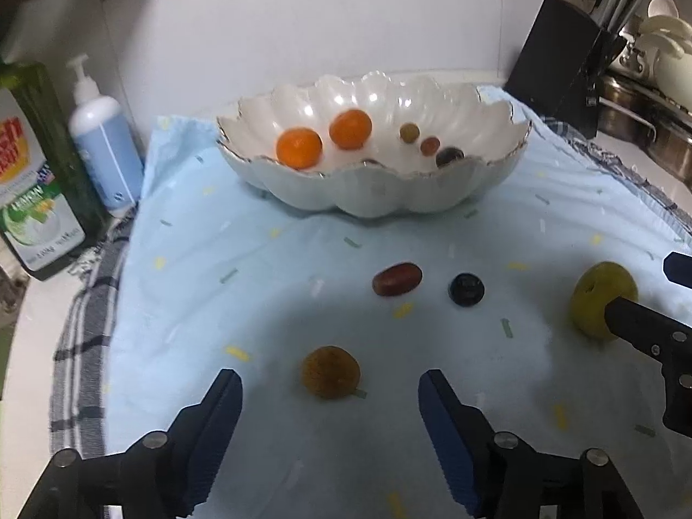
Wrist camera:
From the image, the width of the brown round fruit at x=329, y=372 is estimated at 0.028 meters.
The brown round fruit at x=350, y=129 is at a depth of 0.311 meters.
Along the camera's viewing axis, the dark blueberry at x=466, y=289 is 0.189 meters out.
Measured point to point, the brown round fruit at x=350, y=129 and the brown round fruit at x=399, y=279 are 0.193 meters apart.
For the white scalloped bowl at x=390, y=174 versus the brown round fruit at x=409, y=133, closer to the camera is the white scalloped bowl.
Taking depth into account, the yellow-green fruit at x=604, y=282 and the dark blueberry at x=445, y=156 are 0.180 meters apart.
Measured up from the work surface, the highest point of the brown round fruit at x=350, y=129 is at 0.042 meters.
